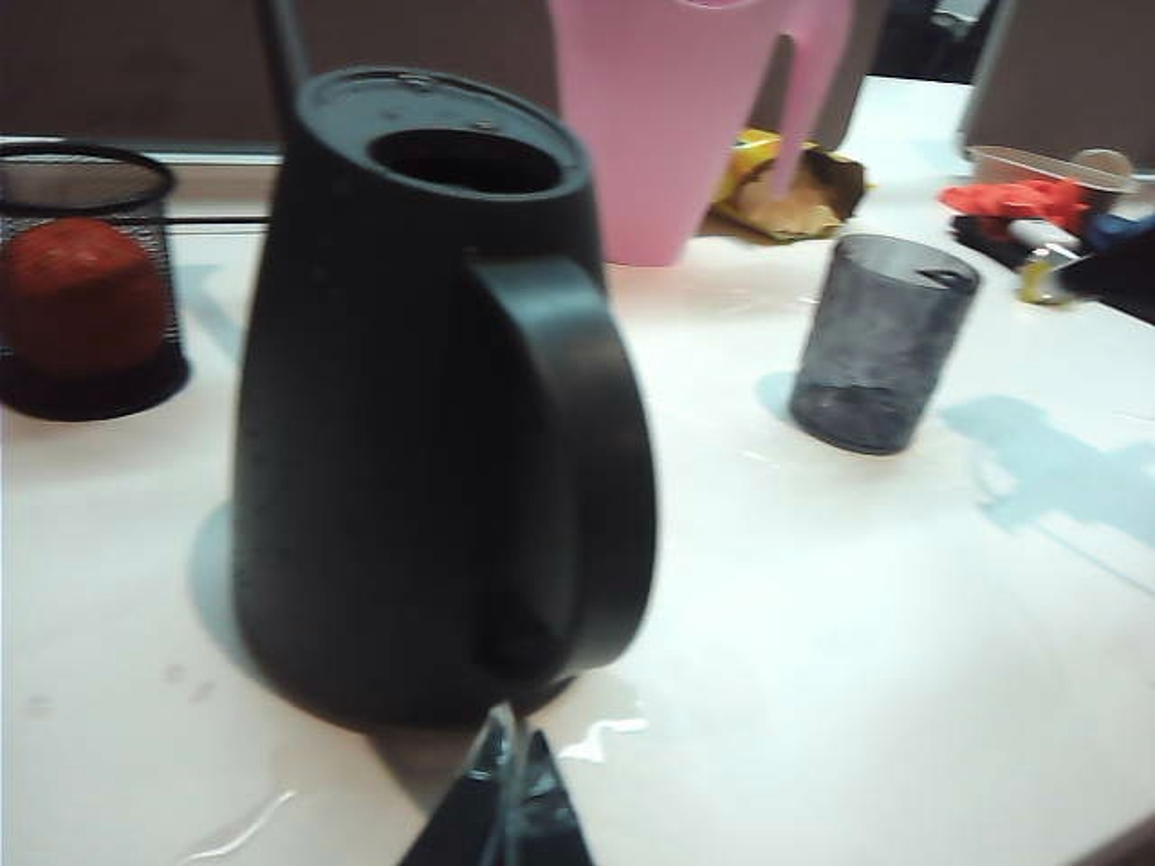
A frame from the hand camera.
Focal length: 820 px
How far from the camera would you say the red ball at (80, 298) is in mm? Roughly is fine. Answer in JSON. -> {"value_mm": 336}
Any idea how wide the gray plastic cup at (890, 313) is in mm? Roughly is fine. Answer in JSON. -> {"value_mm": 70}
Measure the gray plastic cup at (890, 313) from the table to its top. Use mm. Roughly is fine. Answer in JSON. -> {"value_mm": 93}
